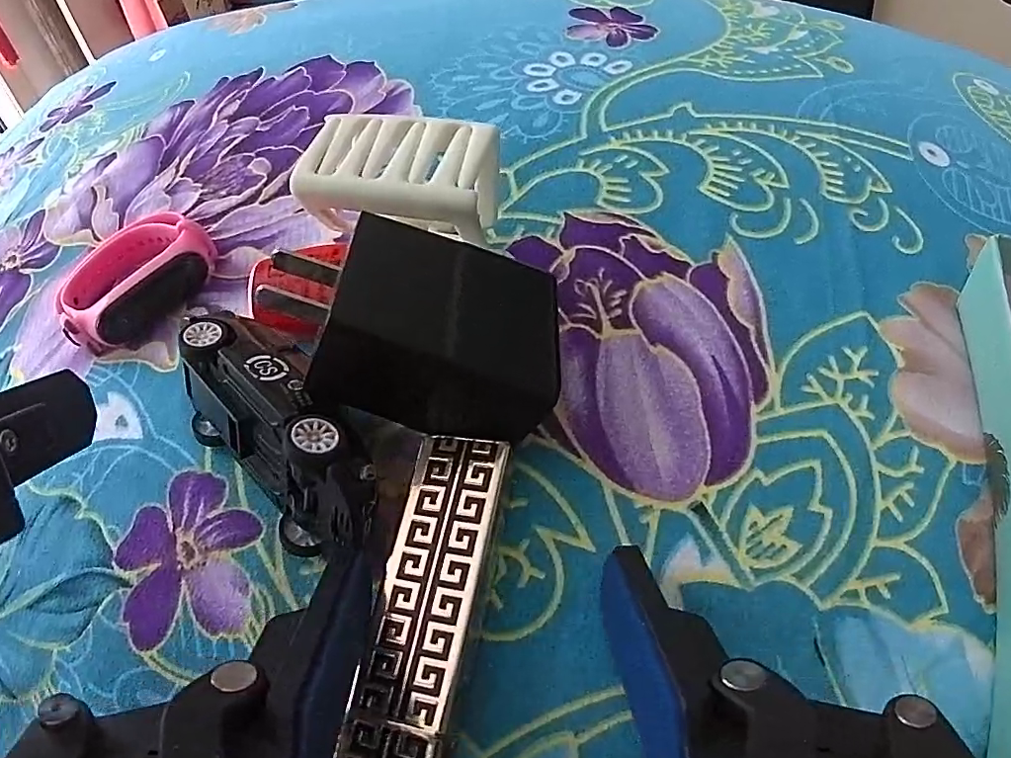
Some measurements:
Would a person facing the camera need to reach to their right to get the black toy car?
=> yes
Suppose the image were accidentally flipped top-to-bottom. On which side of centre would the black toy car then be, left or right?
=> left
